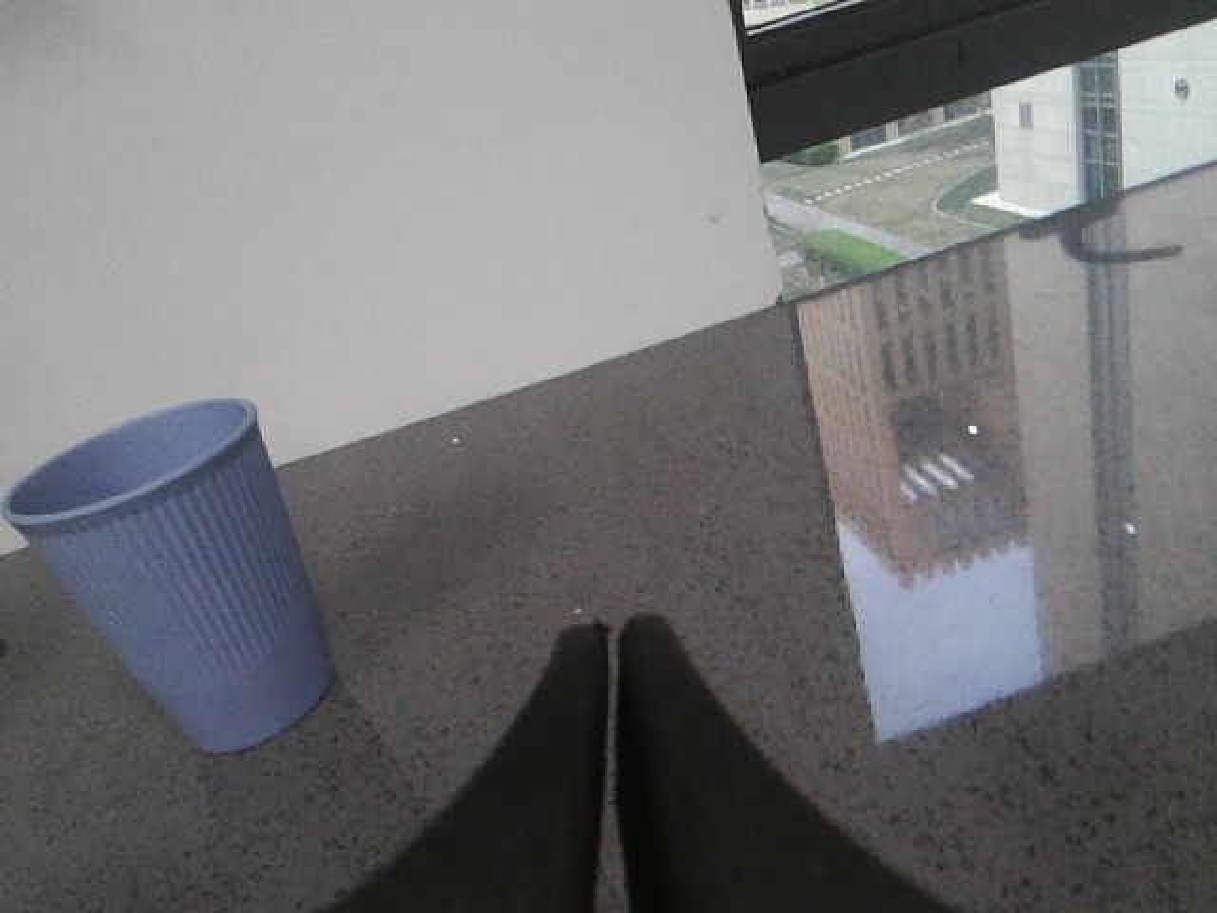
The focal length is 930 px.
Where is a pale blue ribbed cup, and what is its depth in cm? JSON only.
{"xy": [158, 522], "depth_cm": 28.7}
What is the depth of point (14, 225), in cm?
49.8
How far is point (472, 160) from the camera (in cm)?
53.6
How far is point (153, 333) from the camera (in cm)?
53.5
